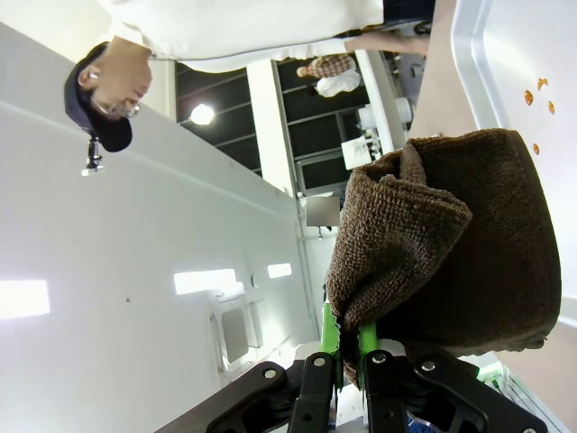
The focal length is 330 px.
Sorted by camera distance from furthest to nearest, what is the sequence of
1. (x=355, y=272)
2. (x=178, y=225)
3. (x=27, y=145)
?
(x=178, y=225), (x=27, y=145), (x=355, y=272)

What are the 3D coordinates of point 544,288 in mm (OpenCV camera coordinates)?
(111, 26, 108)

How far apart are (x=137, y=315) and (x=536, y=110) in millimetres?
2318

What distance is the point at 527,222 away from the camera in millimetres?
114

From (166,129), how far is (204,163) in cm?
65.5

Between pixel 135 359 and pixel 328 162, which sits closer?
pixel 135 359

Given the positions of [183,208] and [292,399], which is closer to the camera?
[292,399]

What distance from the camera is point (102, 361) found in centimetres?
165.2

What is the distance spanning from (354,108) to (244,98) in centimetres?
201.0

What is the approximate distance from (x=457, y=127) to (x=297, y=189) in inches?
217.23

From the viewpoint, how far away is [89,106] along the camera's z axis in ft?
2.231

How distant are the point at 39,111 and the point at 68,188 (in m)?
0.541

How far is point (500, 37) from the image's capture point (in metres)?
0.255

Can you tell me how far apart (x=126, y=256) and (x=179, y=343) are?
2.638ft

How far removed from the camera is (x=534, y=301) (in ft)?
0.358

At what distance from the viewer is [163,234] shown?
8.336ft

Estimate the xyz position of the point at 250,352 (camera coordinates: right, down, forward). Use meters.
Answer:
(-0.357, 1.346, 3.341)

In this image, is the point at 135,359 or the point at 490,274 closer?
the point at 490,274

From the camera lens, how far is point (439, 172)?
4.95 inches

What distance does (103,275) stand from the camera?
185.4 cm

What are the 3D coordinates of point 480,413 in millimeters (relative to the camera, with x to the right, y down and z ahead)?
(52, 49, 66)

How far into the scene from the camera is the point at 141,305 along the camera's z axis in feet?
6.965

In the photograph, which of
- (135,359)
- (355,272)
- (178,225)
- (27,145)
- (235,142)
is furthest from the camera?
(235,142)
